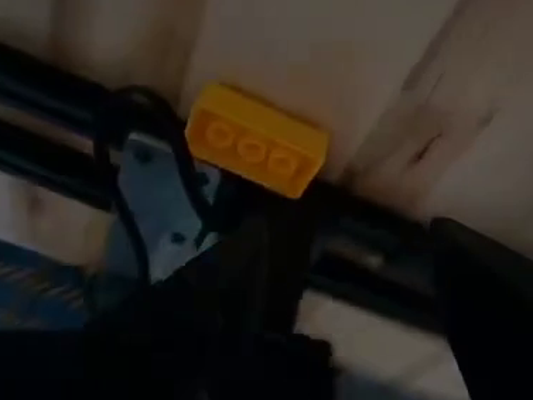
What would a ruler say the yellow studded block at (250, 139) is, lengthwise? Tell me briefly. Somewhere around 6.5 cm.
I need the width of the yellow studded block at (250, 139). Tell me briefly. The yellow studded block at (250, 139): about 3.6 cm.
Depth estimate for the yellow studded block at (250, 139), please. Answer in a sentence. I'd say 21.4 cm.
